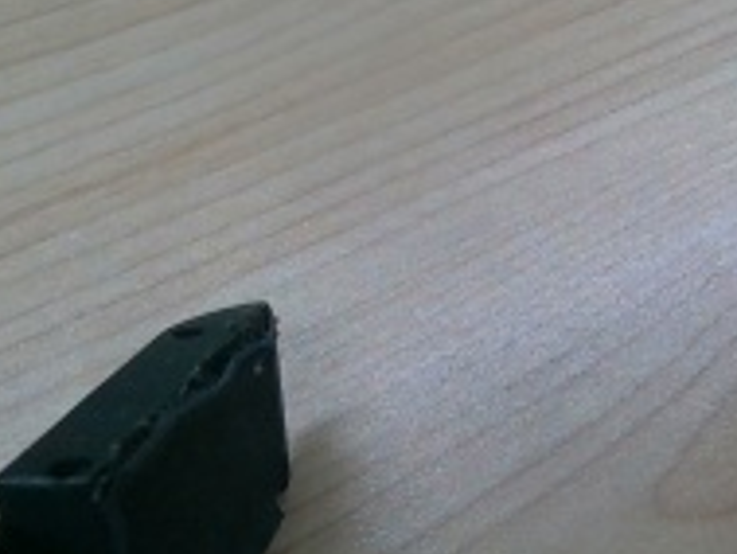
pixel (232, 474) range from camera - 81mm
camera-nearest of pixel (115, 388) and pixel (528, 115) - pixel (115, 388)
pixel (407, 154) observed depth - 129mm
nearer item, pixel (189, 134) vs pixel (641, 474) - pixel (641, 474)
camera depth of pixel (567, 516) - 98mm
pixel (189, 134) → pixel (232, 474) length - 70mm
